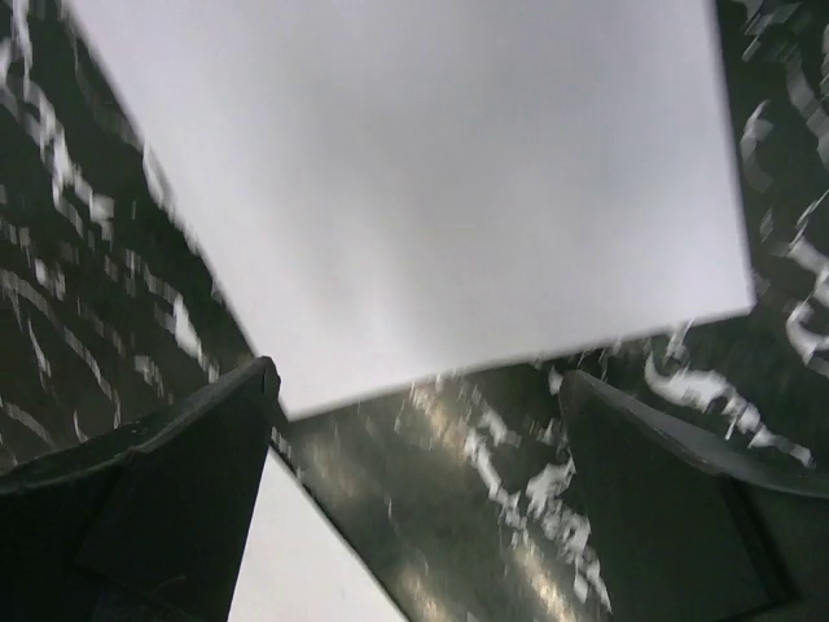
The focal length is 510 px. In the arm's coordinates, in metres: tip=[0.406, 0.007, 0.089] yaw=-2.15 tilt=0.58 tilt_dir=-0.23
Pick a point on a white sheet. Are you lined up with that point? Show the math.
White sheet: pixel (424, 187)
Going straight down, the gripper lands at: (455, 304)
Gap right in the image: about -0.013 m
Gap up in the image: about 0.050 m
Image right, in the arm's axes = (cos(yaw), sin(yaw)) = (cos(-2.15), sin(-2.15)) = (-0.547, -0.837)
Image up, in the arm's axes = (-sin(yaw), cos(yaw)) = (0.837, -0.547)
Move = gap right * image right + gap up * image up = -0.013 * (-0.547, -0.837) + 0.050 * (0.837, -0.547) = (0.049, -0.016) m
Goal = tip + move = (0.406, 0.007) + (0.049, -0.016) = (0.455, -0.009) m
Length of the move = sqrt(0.049^2 + (-0.016)^2) = 0.052 m
Lined up (within 0.02 m)? 0.052 >= 0.02, so no
